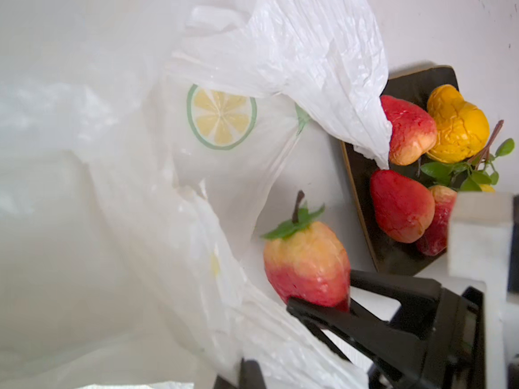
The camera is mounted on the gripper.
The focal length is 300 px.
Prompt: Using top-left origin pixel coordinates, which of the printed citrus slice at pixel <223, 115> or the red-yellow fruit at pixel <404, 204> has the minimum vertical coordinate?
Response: The printed citrus slice

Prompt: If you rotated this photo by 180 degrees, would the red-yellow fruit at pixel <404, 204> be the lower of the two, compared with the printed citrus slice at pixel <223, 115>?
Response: No

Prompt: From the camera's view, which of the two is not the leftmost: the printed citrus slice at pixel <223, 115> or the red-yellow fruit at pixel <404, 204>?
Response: The red-yellow fruit

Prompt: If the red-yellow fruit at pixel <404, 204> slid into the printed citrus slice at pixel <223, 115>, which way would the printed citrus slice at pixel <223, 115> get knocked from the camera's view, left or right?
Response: Left

